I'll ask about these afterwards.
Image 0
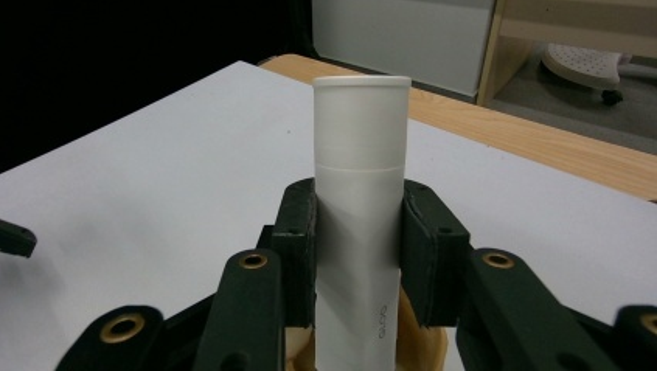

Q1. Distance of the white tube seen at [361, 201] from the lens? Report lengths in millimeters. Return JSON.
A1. {"result_mm": 86}

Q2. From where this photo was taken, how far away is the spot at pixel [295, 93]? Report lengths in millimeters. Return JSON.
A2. {"result_mm": 447}

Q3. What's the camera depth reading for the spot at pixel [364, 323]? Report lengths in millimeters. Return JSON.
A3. {"result_mm": 92}

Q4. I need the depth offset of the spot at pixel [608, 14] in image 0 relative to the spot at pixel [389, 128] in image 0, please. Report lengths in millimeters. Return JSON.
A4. {"result_mm": 950}

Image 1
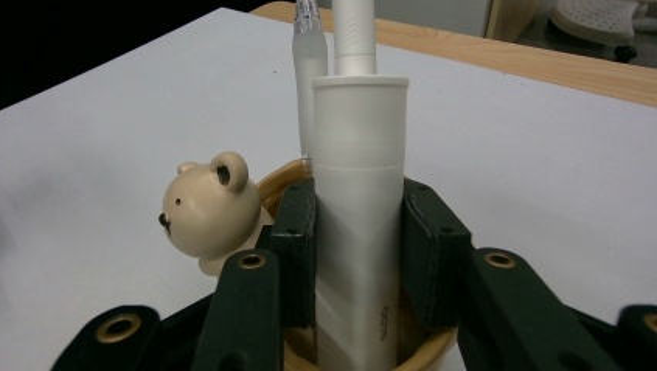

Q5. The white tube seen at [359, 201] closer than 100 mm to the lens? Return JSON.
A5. {"result": true}

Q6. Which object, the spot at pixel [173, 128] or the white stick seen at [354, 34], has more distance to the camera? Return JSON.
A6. {"result": "spot at pixel [173, 128]"}

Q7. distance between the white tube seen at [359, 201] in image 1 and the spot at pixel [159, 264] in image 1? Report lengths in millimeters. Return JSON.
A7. {"result_mm": 158}

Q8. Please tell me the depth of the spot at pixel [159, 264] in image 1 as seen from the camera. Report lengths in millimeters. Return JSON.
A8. {"result_mm": 195}

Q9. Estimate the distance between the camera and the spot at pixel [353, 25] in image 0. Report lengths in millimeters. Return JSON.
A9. {"result_mm": 1574}

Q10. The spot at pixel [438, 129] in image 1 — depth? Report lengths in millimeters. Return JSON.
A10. {"result_mm": 244}

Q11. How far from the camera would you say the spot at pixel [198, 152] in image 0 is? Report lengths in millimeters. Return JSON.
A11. {"result_mm": 372}

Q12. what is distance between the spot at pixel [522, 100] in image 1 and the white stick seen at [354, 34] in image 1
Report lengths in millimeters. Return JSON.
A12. {"result_mm": 220}

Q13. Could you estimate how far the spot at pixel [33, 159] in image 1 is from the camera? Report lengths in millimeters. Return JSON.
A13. {"result_mm": 289}

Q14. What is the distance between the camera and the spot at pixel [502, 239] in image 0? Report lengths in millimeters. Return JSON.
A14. {"result_mm": 249}

